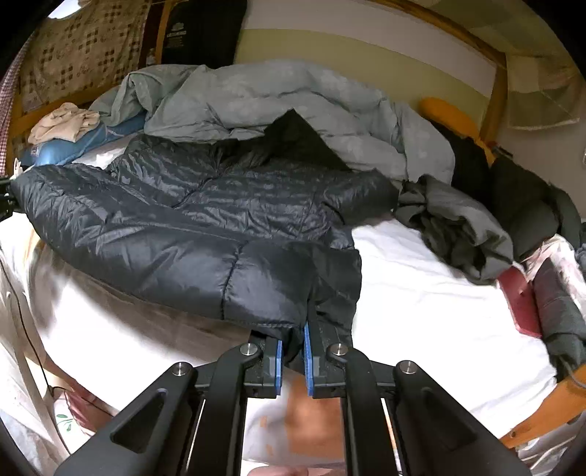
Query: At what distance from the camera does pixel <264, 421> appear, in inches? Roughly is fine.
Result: approximately 6 inches
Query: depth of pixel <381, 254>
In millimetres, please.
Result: approximately 327 millimetres
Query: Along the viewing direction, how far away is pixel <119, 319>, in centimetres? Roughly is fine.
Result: approximately 19 centimetres
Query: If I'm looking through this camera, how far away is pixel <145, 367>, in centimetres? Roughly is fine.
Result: approximately 16 centimetres
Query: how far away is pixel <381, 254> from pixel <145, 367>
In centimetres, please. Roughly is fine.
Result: approximately 34 centimetres
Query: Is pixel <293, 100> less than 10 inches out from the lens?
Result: no
